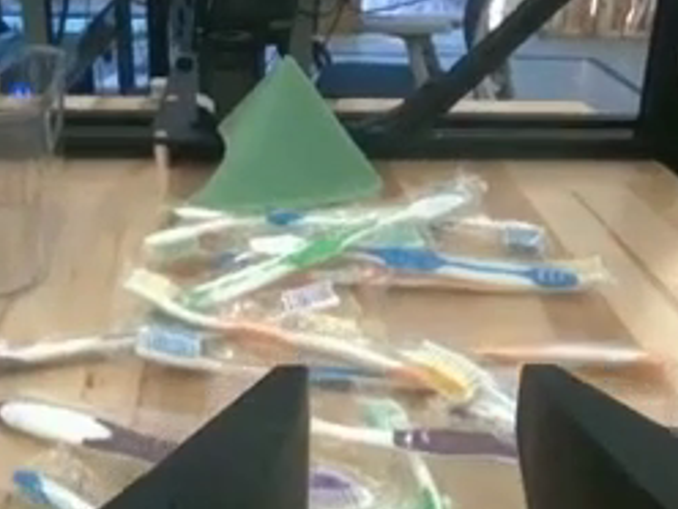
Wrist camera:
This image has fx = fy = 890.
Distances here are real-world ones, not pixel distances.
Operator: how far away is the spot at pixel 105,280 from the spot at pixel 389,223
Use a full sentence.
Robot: The vector from the spot at pixel 389,223 to the spot at pixel 105,280 has a length of 17.4 cm.
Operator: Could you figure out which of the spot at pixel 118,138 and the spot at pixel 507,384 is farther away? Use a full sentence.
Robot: Of the spot at pixel 118,138 and the spot at pixel 507,384, the more remote from the camera is the spot at pixel 118,138.
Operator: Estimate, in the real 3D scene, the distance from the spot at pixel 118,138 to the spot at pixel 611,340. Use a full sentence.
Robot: distance from the spot at pixel 118,138 to the spot at pixel 611,340 is roughly 42.4 cm
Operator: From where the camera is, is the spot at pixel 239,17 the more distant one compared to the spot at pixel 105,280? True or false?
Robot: True
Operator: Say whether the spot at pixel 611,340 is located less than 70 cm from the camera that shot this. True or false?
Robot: True
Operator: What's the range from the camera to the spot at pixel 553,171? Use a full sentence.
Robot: Judging by eye, the spot at pixel 553,171 is 71.6 cm from the camera.
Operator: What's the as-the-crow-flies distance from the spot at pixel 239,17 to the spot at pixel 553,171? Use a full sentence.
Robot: The actual distance between the spot at pixel 239,17 and the spot at pixel 553,171 is close to 27.7 cm.
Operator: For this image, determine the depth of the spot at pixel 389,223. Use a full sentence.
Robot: Along the camera's viewing axis, the spot at pixel 389,223 is 54.9 cm out.
